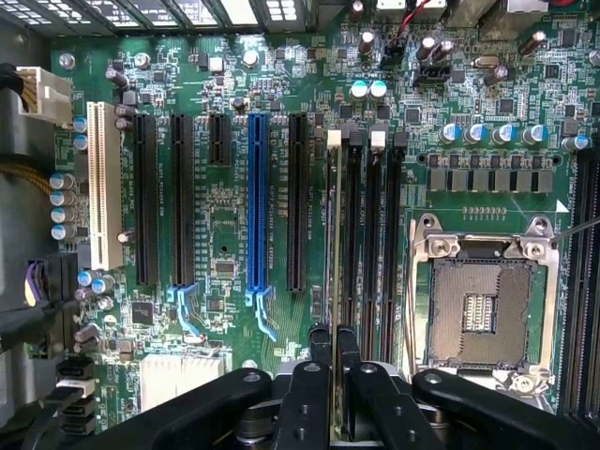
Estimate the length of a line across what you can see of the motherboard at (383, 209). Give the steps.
Actual size ≈ 27.3 cm
Endpoints: (57, 223), (578, 202)
Apparent size = √((578 - 57)² + (223 - 202)²) = 521 px
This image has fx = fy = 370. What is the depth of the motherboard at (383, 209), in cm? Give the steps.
Depth = focal length × actual size / apparent size = 370 × 27.3 / 521 = 19.4 cm
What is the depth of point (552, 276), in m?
0.187
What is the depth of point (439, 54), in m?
0.176
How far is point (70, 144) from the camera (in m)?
0.200
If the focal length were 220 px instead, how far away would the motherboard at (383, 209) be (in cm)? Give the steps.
Depth = focal length × actual size / apparent size = 220 × 27.3 / 521 = 11.5 cm
